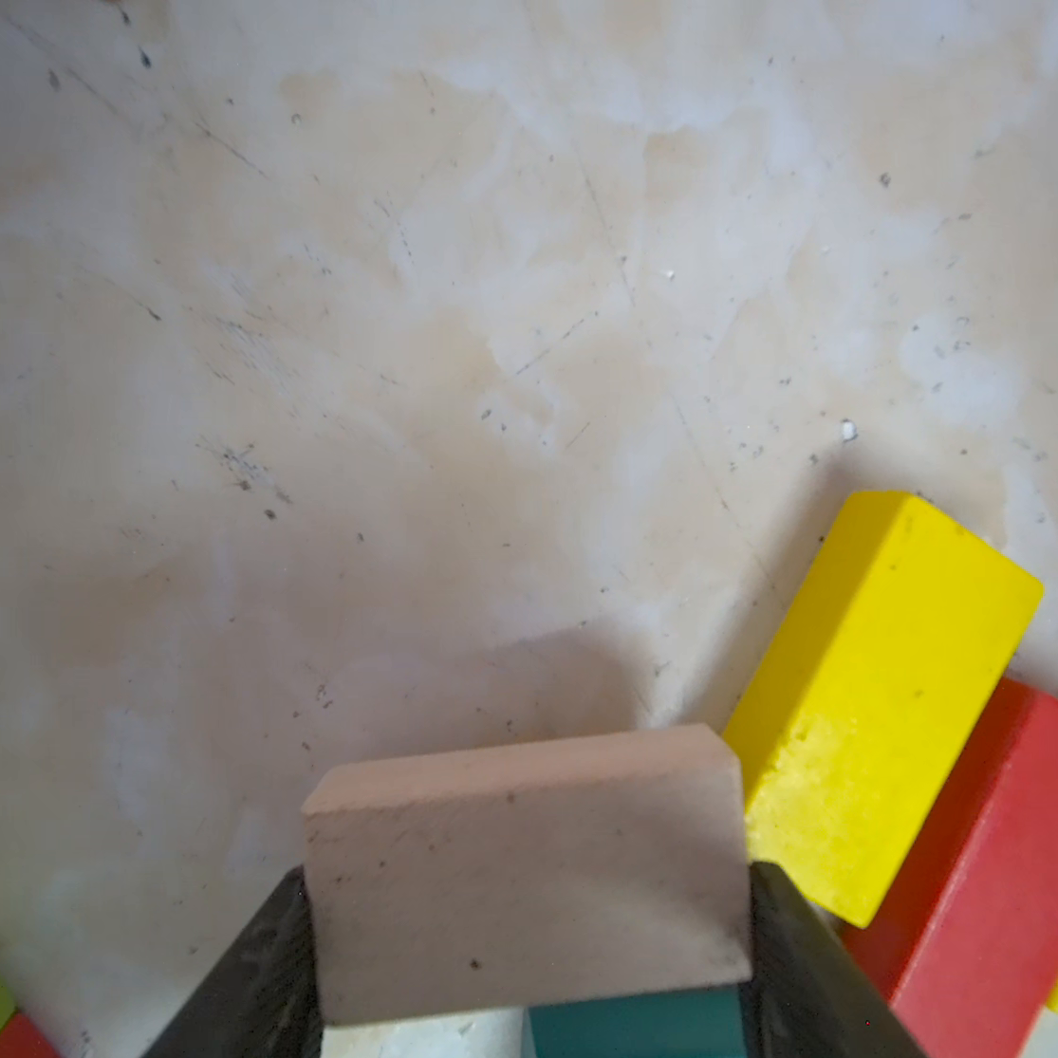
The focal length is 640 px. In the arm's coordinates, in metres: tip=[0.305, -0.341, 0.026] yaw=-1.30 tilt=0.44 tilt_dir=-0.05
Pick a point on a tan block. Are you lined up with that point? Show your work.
Tan block: pixel (528, 837)
Going straight down, the gripper lands at: (521, 906)
Error right in the picture ~ -0.002 m
Error up in the picture ~ 0.017 m
Picture right, in the arm's axes = (cos(yaw), sin(yaw)) = (cos(-1.30), sin(-1.30)) = (0.267, -0.964)
Picture up, in the arm's axes = (-sin(yaw), cos(yaw)) = (0.964, 0.267)
Move = error right * picture right + error up * picture up = -0.002 * (0.267, -0.964) + 0.017 * (0.964, 0.267) = (0.016, 0.006) m
Goal = tip + move = (0.305, -0.341) + (0.016, 0.006) = (0.321, -0.335) m
Distance to move = sqrt(0.016**2 + 0.006**2) = 0.017 m
Lined up (within 0.02 m)? 0.017 < 0.02, so yes
